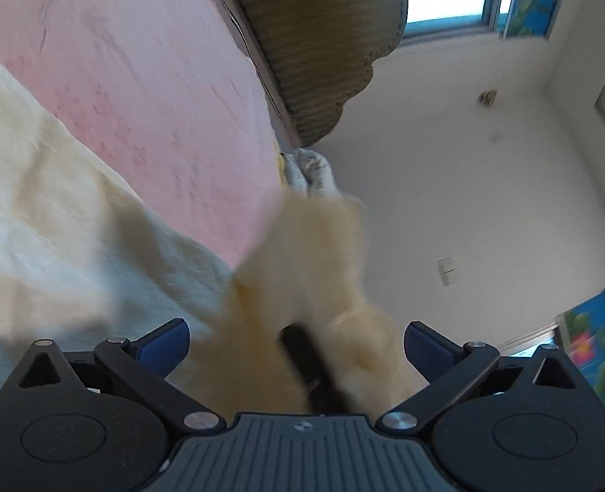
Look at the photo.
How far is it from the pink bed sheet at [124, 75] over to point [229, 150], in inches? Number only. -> 9.3
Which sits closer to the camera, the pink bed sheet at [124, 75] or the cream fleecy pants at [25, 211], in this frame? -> cream fleecy pants
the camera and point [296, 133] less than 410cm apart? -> Yes.
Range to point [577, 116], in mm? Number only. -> 1933
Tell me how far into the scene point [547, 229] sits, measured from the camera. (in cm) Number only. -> 200.4
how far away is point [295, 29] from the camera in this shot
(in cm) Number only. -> 146.3
